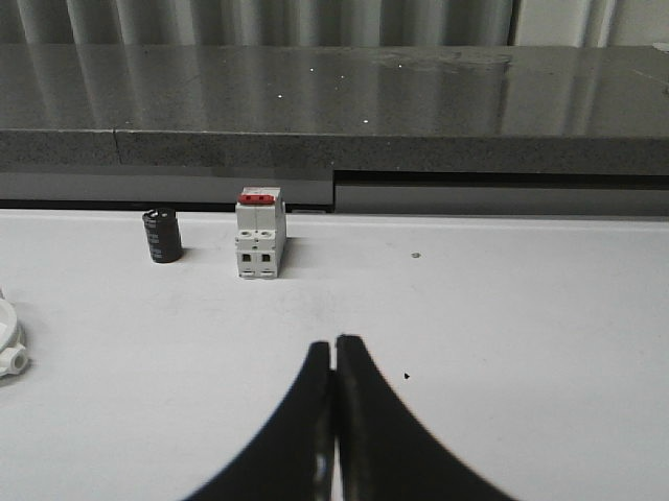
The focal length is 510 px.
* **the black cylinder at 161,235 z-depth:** 0.48 meters.
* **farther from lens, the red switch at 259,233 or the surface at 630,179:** The surface at 630,179.
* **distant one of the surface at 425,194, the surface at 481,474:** The surface at 425,194.
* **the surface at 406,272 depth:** 0.48 meters.
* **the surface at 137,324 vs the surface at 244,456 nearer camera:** The surface at 244,456.
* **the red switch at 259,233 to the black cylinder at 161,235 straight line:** 0.10 meters.
